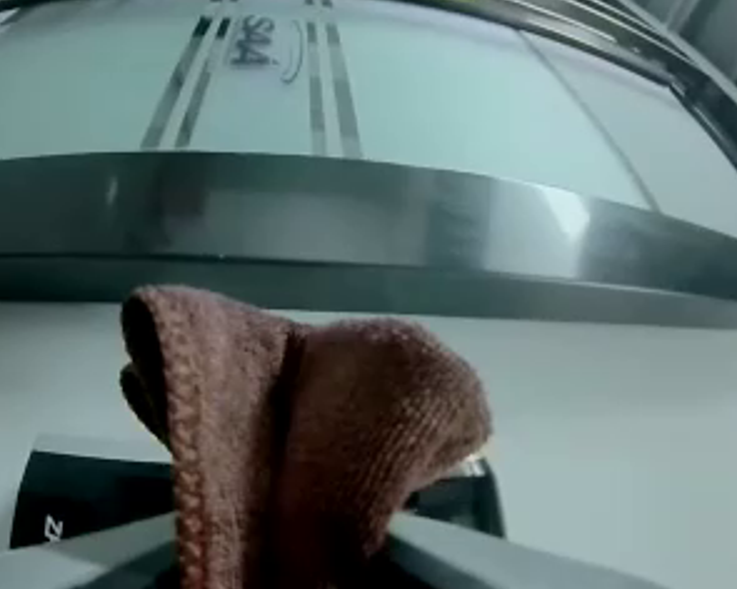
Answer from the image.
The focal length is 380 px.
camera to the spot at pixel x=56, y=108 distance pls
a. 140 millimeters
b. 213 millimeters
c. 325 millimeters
c
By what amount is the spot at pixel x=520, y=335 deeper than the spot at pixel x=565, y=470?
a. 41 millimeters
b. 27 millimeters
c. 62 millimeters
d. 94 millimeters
a
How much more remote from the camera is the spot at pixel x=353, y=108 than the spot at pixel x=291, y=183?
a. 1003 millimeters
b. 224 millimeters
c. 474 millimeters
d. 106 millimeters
b
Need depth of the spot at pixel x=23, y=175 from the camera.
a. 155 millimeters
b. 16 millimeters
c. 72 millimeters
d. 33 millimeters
a
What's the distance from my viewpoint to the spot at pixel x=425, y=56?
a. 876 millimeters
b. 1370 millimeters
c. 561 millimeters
c
